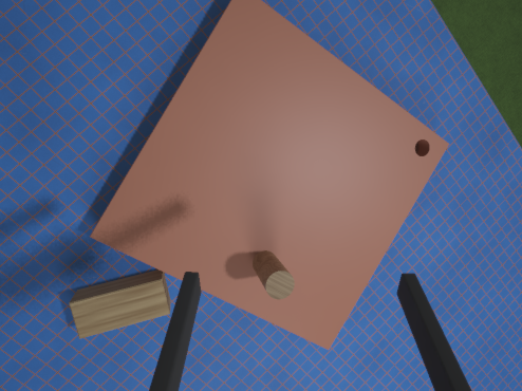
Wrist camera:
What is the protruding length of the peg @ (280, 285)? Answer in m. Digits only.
0.044
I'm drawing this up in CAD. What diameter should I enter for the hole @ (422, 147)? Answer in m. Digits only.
0.014
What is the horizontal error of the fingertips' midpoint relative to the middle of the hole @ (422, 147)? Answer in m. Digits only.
0.161
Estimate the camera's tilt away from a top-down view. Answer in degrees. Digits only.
15
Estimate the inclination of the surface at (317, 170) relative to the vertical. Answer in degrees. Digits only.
90
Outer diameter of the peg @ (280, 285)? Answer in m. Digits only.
0.020
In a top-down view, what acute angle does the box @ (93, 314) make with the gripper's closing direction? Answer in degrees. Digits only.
10
